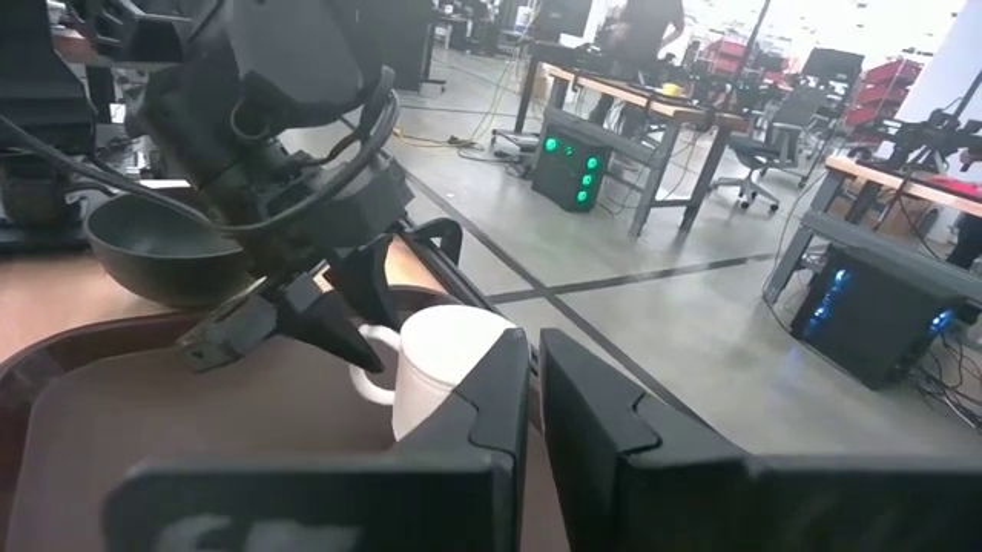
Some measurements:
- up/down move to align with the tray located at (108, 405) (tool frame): 0.145 metres down
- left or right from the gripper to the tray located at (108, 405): Left
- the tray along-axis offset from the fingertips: 0.185 metres
